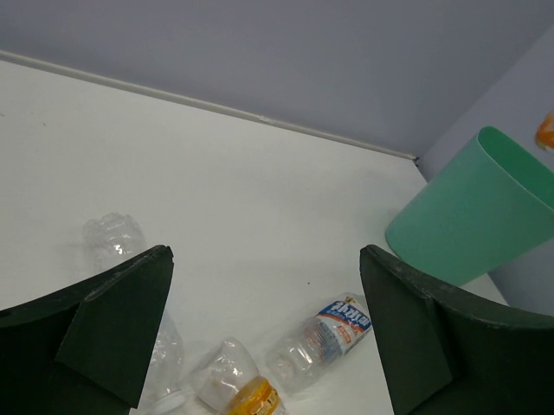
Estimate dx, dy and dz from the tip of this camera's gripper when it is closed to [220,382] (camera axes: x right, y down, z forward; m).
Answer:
(-0.057, 0.163, 0.205)

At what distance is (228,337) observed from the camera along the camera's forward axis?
16.60 inches

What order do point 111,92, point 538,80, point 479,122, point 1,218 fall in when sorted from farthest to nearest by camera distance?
point 479,122, point 538,80, point 111,92, point 1,218

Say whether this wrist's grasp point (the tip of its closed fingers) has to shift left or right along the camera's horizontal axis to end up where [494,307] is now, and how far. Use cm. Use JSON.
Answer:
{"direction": "right", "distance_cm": 5.7}

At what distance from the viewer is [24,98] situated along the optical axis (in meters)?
0.506

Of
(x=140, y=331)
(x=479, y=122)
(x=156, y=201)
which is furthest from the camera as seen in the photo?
(x=479, y=122)

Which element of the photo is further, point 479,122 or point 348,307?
point 479,122

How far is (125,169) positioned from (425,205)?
20.36 inches

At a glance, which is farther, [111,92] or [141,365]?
[111,92]

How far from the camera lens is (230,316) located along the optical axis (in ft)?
1.447

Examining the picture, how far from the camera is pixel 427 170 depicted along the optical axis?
1.042 metres

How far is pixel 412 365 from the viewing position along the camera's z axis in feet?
0.314

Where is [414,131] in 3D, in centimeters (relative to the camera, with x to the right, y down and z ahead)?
(38.2, -22.8, 95.5)

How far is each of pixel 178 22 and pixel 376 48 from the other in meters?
0.408

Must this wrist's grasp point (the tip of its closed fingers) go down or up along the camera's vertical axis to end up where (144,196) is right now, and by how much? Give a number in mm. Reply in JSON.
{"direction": "up", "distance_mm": 39}

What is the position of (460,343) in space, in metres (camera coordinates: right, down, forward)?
(0.039, 0.028, 0.071)

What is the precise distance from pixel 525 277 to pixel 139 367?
0.903m

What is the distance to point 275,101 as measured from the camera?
0.762 m

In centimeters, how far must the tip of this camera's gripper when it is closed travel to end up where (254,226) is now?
40.7

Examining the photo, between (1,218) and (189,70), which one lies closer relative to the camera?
(1,218)

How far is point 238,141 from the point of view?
67.7 cm

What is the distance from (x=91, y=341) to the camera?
84 mm

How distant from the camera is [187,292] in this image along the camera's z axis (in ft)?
1.424

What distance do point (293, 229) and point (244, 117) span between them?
0.302m

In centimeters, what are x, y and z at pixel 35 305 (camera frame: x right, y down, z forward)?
(-5.9, 2.3, 8.1)

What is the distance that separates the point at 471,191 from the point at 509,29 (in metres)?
0.488

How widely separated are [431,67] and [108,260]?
79.6 cm
